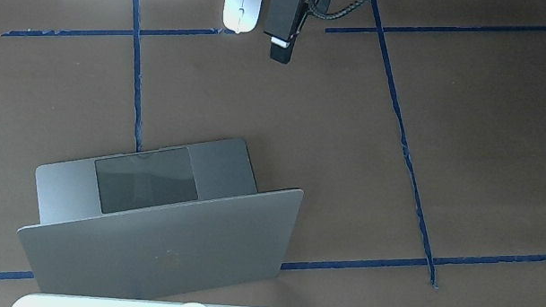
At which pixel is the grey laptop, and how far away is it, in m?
(181, 221), 0.664 m
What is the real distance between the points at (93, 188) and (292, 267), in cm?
29.8
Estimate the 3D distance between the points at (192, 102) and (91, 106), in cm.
15.3
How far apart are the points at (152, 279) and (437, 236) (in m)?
0.416
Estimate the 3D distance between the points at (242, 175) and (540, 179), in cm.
44.8
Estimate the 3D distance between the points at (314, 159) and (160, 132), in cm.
23.2
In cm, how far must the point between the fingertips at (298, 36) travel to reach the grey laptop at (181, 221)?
23.2
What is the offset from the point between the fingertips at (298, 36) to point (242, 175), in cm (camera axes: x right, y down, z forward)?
-3.7, 14.0, 23.0
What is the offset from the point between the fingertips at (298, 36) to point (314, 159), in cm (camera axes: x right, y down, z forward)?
7.3, 11.5, 26.1
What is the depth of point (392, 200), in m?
0.893
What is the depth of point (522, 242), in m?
0.880
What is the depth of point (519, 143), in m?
0.946
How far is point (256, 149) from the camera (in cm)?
92.0
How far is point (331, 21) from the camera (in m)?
1.022
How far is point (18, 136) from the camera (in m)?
0.913
